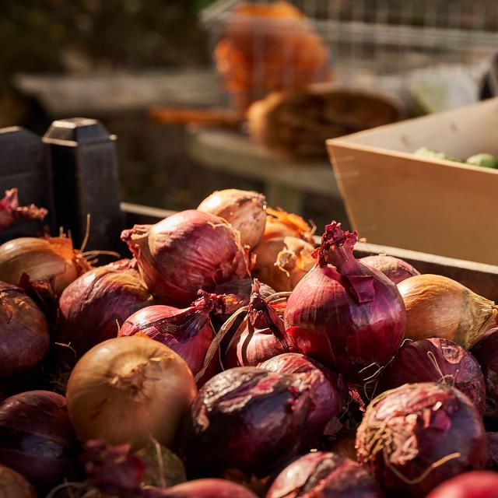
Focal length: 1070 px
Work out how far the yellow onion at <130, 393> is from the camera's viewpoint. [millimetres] The depth is 560 mm.
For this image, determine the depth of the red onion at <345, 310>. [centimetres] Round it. Close to 62 cm.
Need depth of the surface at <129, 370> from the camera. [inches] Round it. 22 in or so.
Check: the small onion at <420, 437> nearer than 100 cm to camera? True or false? True.
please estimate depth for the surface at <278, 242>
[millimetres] Looks like 804 mm.
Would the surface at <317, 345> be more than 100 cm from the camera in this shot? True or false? False.
